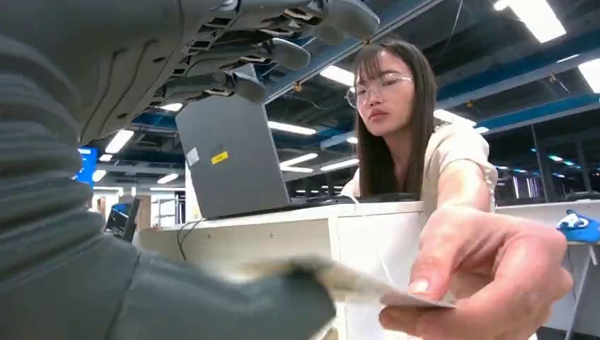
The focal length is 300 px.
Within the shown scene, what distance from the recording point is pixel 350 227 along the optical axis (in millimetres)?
376

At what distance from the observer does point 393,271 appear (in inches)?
16.03

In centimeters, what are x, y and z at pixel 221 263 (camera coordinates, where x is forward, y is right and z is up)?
(97.6, -27.1, -29.8)

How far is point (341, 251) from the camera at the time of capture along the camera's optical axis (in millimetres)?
361

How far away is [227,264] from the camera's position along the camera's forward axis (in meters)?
0.945

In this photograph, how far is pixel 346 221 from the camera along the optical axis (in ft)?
1.226

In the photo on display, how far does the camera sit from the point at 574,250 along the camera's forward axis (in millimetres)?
1887

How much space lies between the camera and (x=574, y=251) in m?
1.886

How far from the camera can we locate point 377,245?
398 millimetres

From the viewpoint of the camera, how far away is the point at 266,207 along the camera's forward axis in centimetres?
48.1
